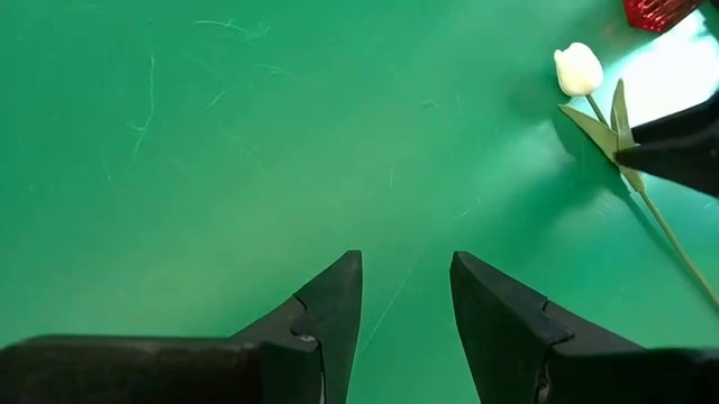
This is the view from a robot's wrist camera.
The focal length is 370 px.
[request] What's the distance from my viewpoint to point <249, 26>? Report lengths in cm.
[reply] 26.5
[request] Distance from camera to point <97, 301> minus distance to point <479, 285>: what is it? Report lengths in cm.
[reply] 11.5
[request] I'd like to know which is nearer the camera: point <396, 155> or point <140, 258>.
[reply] point <140, 258>
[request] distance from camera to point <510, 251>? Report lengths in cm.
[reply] 28.0
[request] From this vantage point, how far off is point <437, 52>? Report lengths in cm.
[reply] 30.9
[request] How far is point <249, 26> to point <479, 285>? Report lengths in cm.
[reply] 26.1
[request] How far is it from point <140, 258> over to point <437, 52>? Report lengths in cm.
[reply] 27.0
